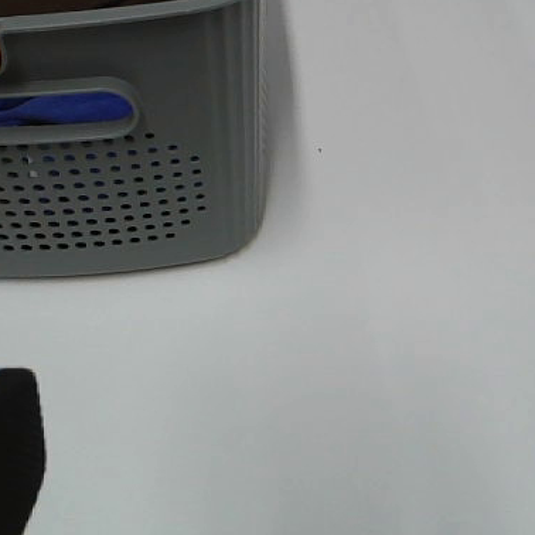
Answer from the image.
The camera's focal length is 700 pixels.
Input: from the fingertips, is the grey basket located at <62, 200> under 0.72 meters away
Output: Yes.
